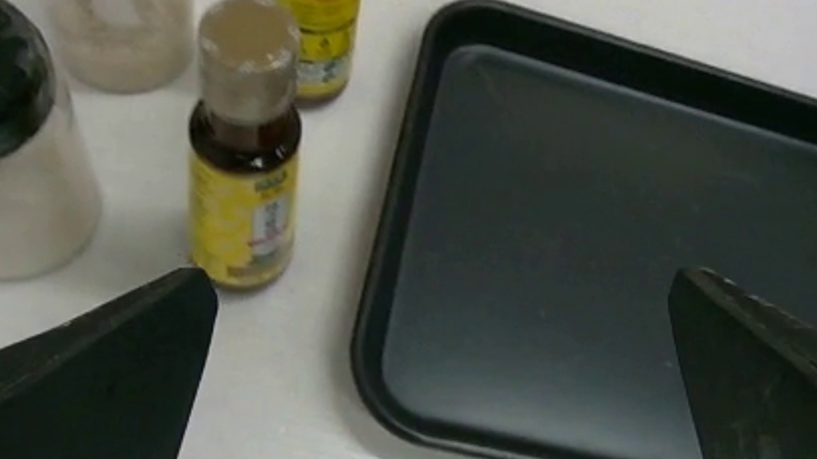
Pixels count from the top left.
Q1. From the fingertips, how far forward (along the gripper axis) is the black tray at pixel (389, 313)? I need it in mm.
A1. 103 millimeters

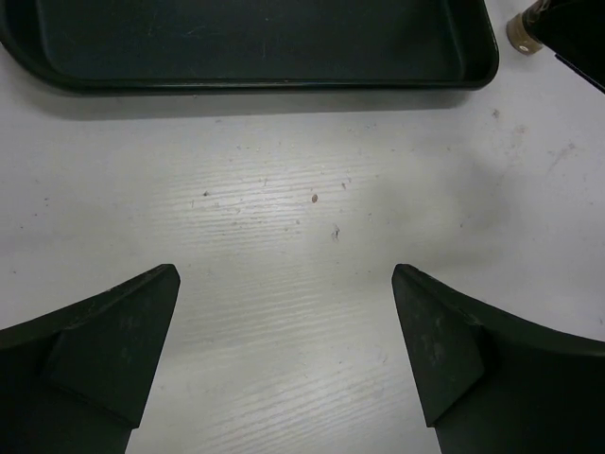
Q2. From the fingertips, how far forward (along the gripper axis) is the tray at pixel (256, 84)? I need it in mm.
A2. 127 millimeters

